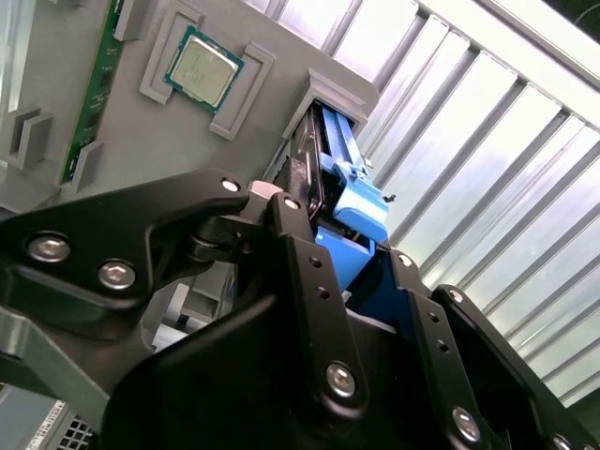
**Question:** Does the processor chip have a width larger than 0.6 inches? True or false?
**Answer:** True.

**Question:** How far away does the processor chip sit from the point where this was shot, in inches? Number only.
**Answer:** 8.7

